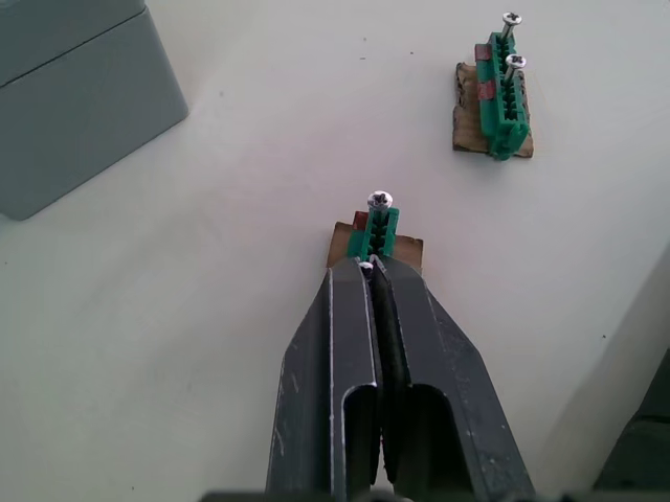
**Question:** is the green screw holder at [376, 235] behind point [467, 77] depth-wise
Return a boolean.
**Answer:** False

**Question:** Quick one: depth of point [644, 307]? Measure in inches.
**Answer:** 4.6 inches.

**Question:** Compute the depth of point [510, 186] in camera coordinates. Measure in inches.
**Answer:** The depth is 5.3 inches.

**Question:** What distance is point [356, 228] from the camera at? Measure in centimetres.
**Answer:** 11.6 centimetres from the camera.

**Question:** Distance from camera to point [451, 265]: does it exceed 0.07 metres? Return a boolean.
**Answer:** True

